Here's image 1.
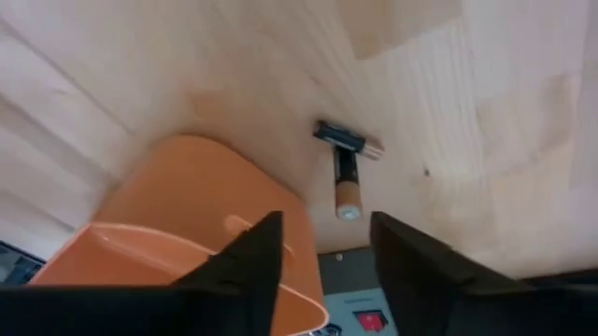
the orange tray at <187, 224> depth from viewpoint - 14.5 cm
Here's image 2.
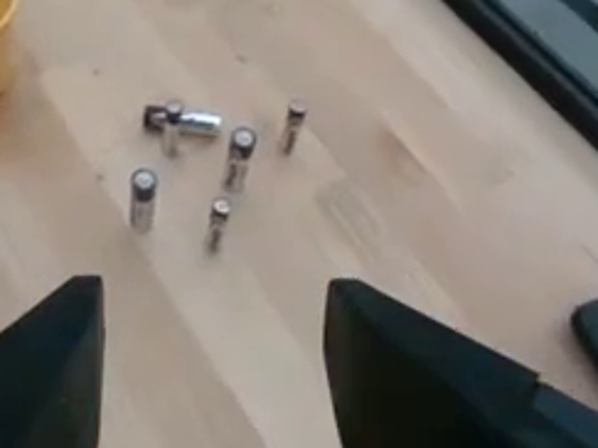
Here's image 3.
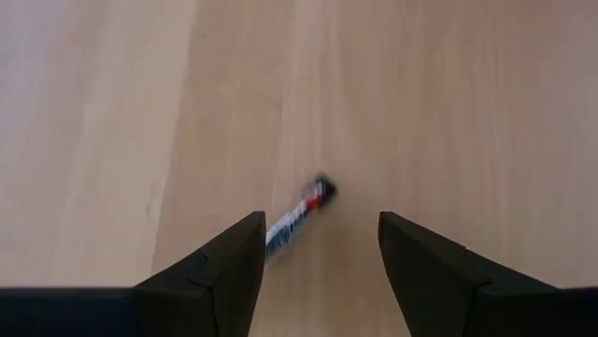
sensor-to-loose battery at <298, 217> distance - 13.0 cm
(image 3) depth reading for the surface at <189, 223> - 13.5 cm
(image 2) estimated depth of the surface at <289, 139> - 49.3 cm
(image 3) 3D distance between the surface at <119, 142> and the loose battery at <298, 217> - 9.5 cm
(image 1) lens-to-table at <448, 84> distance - 15.1 cm
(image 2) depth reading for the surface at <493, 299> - 47.9 cm
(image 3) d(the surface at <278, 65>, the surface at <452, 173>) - 9.3 cm
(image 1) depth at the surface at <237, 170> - 18.5 cm
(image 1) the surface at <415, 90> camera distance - 15.5 cm
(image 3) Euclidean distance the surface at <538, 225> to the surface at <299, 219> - 9.7 cm
